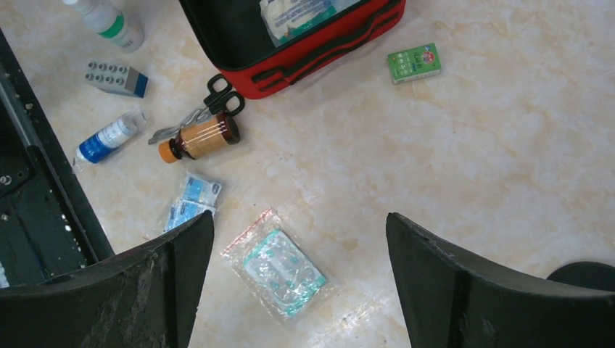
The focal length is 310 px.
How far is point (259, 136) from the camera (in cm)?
41.7
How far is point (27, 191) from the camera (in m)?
0.456
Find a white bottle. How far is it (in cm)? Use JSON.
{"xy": [105, 19], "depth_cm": 40.0}
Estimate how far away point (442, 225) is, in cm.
36.9
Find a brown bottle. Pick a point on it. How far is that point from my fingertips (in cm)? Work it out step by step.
Where the fingertips would meet: at (299, 219), depth ≈ 14.9 cm
Brown bottle: at (204, 138), depth ≈ 38.3 cm
Ahead = object depth − fingertip depth = 38.3 − 14.9 = 23.4 cm
Right of the fingertips ≈ -12.3 cm
Down from the fingertips ≈ -6.7 cm
Total distance = √(ahead² + right² + down²) = √(23.4² + (-12.3)² + (-6.7)²) = 27.3 cm
